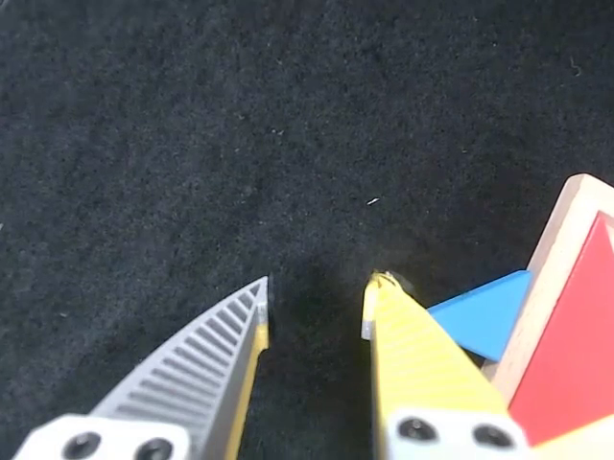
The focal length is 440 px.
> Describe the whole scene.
A gripper with two tapered fingers reaches in from the bottom of the view over a dark, fuzzy surface. One finger shows a ridged grey face and the other a yellow one. On the right are a flat blue piece and part of a red item with a pale, wood-like border.
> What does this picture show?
It shows an open two-fingered gripper above a black surface, with a blue piece and a red, pale-edged object at the right side.
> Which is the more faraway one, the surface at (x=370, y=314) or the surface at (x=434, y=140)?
surface at (x=434, y=140)
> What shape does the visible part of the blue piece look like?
The visible part of the blue piece looks like a triangle.
